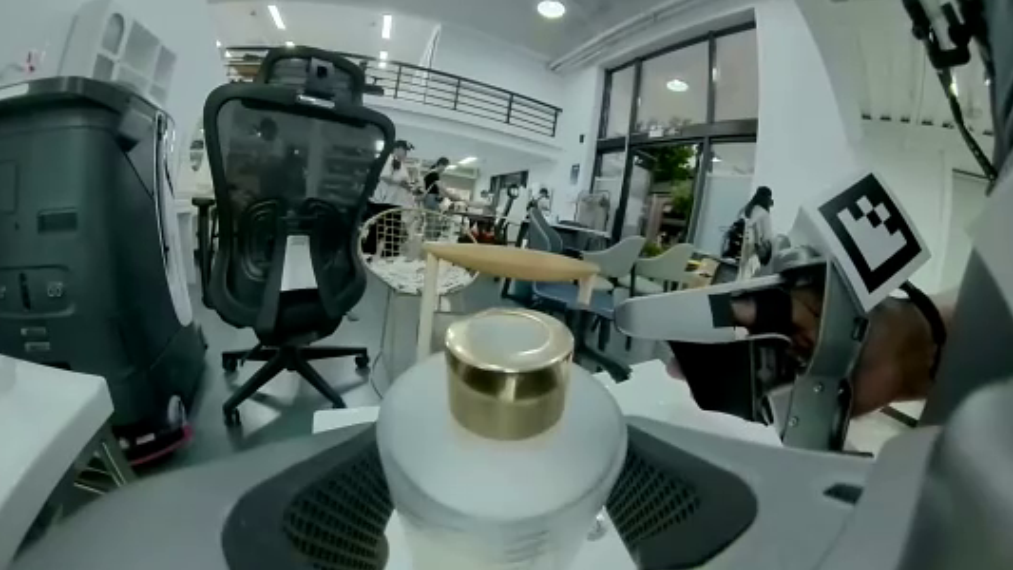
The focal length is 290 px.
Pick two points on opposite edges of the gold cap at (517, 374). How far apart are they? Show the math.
Physical size ≈ 2.5 cm
Endpoints: (449, 374), (569, 374)
Size in pixels = 569 − 449 = 120 px
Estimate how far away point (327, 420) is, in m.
0.32
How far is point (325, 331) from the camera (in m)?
0.83
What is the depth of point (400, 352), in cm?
141.1
